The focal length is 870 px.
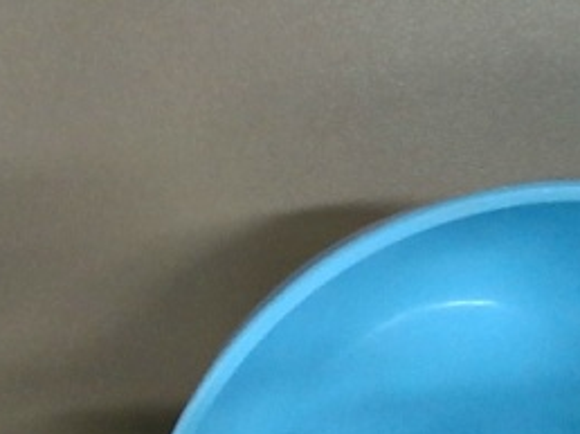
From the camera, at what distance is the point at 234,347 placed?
13.6 centimetres

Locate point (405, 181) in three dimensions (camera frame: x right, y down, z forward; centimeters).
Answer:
(2.5, -0.8, 19.2)

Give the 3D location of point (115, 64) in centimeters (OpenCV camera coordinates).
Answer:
(-3.6, -3.2, 17.8)

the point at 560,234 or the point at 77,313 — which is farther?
the point at 77,313

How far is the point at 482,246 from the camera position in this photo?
17.3cm

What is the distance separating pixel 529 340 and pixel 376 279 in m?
0.038

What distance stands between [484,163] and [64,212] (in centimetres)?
9.1

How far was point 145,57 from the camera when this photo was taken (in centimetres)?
17.9

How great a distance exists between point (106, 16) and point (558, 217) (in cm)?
9.6

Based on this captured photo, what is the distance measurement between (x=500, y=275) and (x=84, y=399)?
92mm

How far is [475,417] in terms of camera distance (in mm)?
194

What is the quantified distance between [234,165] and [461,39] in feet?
0.181

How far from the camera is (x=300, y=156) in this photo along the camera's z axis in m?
0.187

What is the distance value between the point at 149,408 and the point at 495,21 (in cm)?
11.2

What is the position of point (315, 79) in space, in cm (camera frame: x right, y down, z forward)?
(0.5, -2.9, 18.5)

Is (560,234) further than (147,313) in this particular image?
No

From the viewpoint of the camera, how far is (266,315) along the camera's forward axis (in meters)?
0.137

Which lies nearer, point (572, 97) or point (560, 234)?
point (560, 234)

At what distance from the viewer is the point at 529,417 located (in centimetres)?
19.5

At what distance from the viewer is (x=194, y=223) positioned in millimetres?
186

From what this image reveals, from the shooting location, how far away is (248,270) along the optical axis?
19.0 cm
